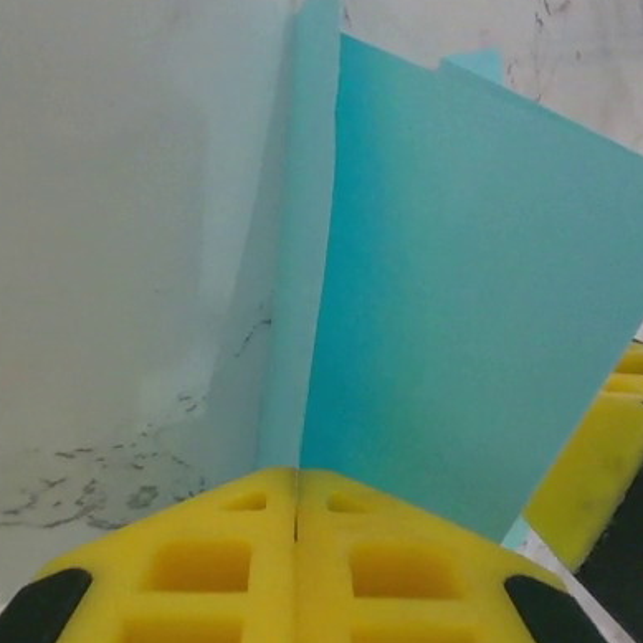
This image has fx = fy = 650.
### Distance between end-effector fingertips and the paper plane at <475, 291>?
0.044 m.

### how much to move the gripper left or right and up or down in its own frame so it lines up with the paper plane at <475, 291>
0.028 m to the right / 0.023 m up.

